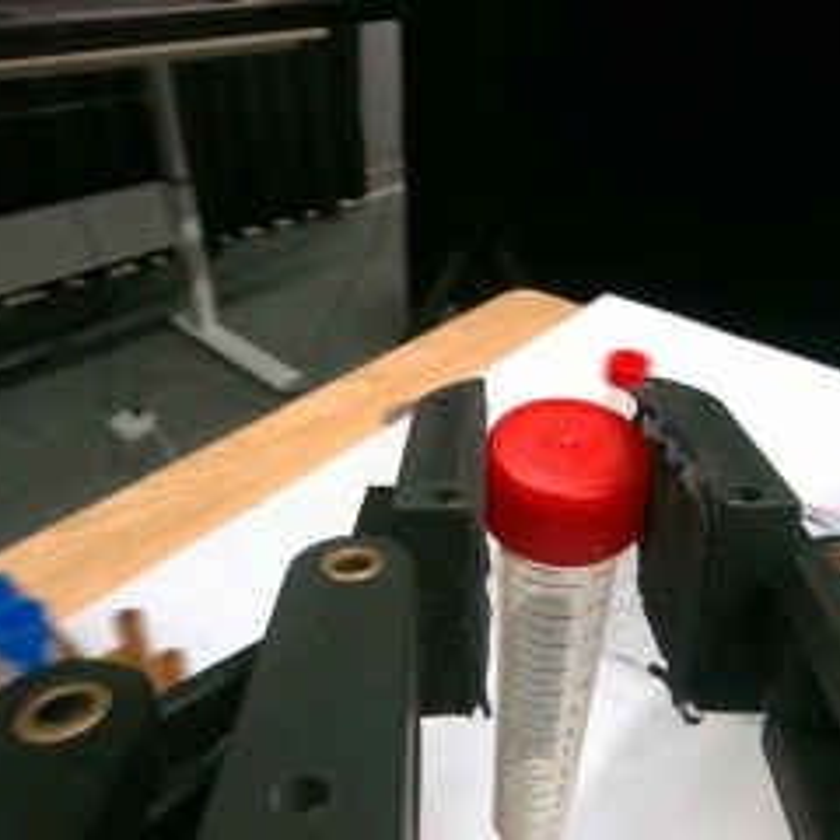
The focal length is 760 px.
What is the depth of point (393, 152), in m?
2.88
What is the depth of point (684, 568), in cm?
7.9
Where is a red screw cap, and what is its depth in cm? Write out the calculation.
Pixel: (565, 449)
Opposite edges: (568, 400), (568, 565)
Size in the image = 565 − 400 = 165 px
True size ≈ 2.1 cm
Depth = focal length × true size ÷ size in the image = 760 × 2.1 ÷ 165 = 9.7 cm
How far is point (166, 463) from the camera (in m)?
1.50
